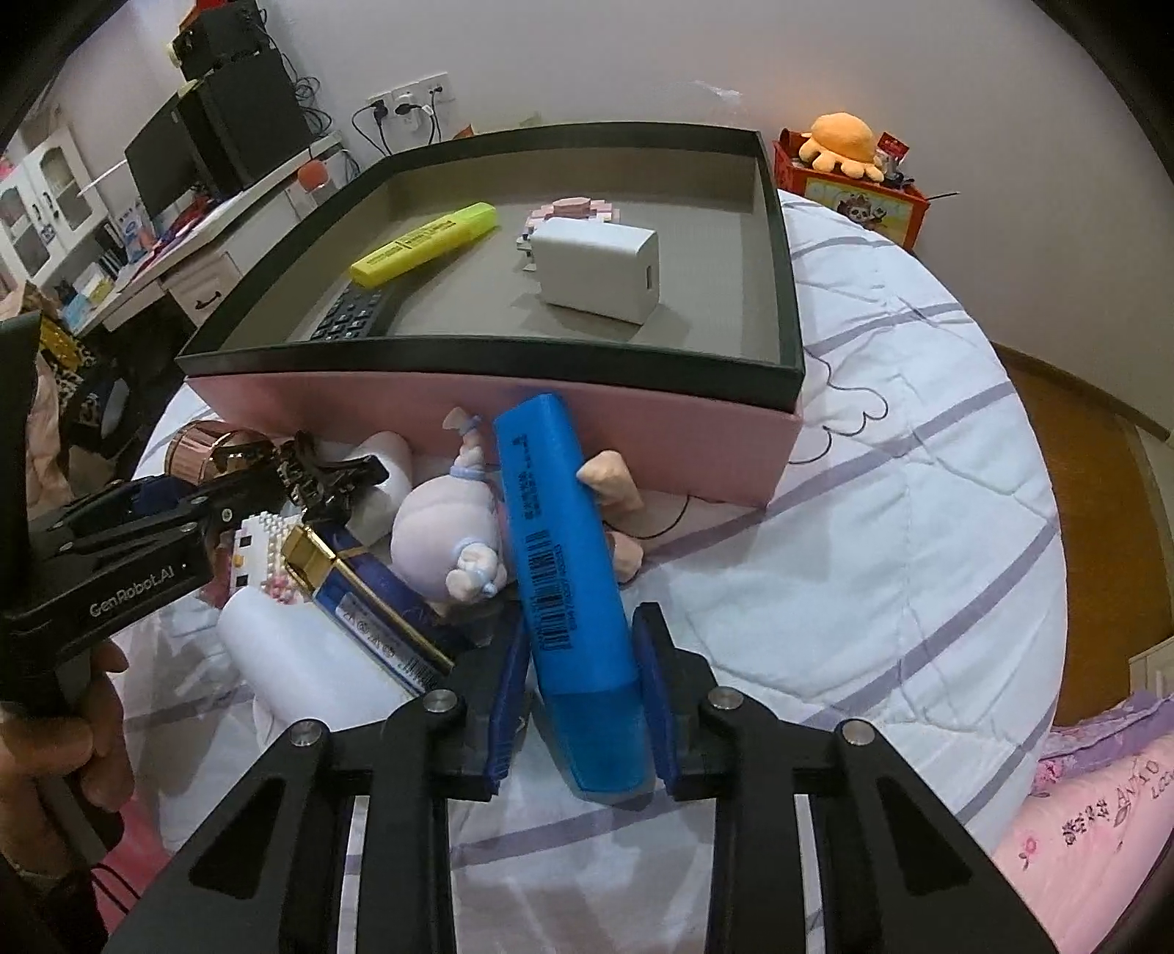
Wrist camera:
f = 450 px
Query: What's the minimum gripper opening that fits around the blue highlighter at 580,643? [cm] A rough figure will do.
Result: 2 cm
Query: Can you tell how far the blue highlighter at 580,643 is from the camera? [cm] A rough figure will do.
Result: 10 cm
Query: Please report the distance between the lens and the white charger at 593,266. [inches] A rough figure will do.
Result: 7 in
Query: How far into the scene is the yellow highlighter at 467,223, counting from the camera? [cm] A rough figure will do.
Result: 23 cm
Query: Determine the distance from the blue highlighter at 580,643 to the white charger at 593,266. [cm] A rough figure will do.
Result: 14 cm
